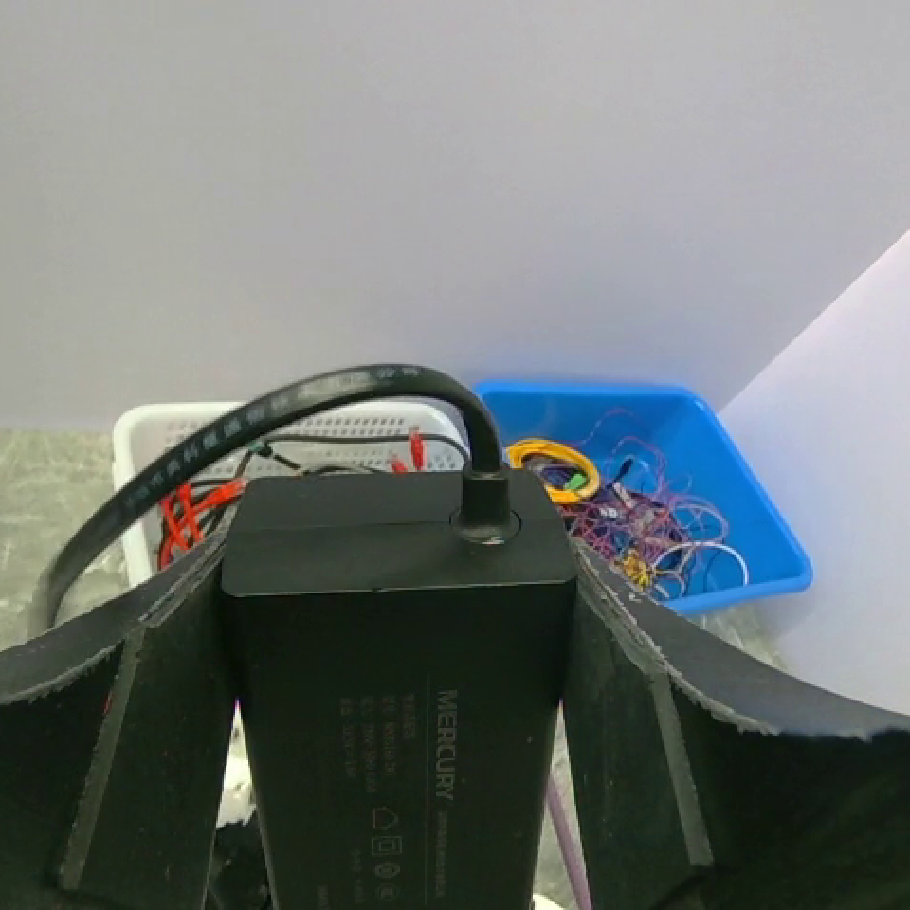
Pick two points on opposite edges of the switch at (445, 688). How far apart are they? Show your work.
True span ≈ 5.6 cm
Edges: (236, 688), (562, 688)
Span in the image = 562 - 236 = 326 px
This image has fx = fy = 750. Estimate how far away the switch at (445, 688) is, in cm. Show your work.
Depth = focal length · true span / span in the image = 750 · 5.6 / 326 = 12.9 cm
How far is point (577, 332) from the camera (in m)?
0.85
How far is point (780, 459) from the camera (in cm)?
100.7
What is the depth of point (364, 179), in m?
0.61
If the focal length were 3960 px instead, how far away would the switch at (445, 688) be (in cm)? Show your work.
Depth = focal length · true span / span in the image = 3960 · 5.6 / 326 = 68.0 cm
